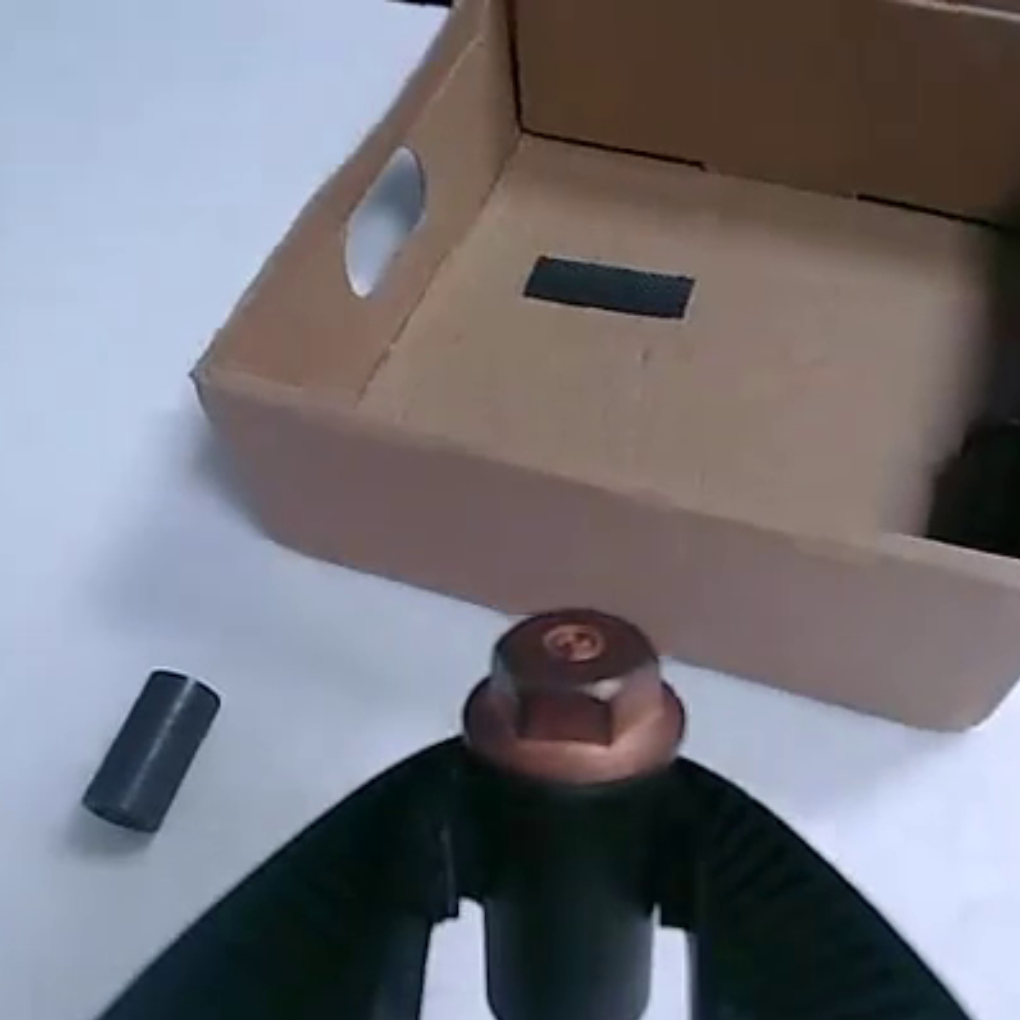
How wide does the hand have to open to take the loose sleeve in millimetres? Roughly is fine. around 17mm
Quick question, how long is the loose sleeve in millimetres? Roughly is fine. around 36mm
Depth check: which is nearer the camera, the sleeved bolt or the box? the sleeved bolt
